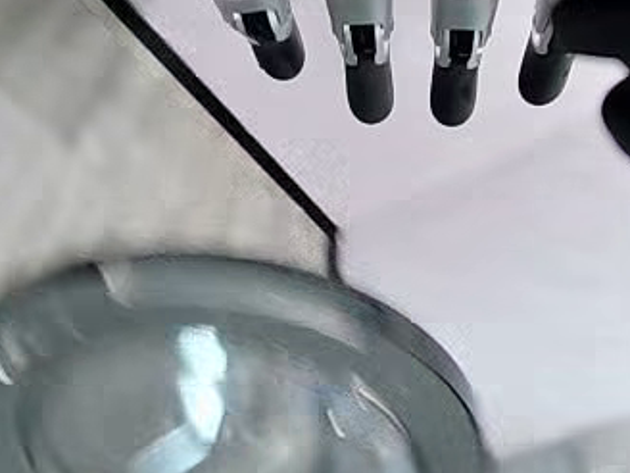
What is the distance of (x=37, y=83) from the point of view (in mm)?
1066

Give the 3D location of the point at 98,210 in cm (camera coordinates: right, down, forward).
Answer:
(-34.7, -4.6, 107.2)

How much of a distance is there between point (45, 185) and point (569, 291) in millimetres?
980

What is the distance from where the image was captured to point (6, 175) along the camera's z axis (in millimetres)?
955

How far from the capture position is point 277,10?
158mm

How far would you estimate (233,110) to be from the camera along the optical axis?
151.7cm

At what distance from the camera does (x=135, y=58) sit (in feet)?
4.337

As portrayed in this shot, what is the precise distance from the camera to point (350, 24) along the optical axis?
0.154m

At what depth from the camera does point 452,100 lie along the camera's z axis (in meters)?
0.192

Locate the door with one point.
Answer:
[202, 429]

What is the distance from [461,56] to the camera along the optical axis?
0.547 ft

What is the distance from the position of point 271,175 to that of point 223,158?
191mm

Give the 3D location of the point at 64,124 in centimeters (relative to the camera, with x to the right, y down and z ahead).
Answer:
(-40.6, -18.9, 108.2)

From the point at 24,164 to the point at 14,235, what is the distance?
121 millimetres

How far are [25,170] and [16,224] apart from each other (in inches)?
3.68
